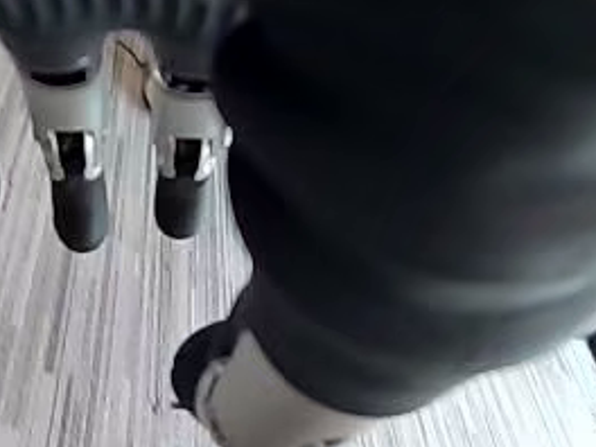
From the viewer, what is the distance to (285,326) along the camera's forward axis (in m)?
0.08

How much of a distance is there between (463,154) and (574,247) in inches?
0.60

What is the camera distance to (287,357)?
0.261 ft

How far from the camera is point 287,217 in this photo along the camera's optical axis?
0.220 feet

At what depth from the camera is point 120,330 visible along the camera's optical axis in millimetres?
941

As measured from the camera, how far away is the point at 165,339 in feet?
3.29

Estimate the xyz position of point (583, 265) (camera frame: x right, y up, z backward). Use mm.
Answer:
(24, -4, -66)

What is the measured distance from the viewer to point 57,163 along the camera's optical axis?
0.17 m

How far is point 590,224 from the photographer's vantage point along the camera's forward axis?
6.3 cm

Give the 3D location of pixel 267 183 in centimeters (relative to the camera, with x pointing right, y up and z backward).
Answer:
(-0.3, 0.4, -6.7)

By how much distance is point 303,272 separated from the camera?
69 millimetres

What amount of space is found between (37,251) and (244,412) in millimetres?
896

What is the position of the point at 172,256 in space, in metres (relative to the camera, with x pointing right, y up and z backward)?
(-0.213, -0.056, -1.147)

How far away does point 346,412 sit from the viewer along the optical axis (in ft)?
0.27

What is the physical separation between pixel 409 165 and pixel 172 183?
12.7cm
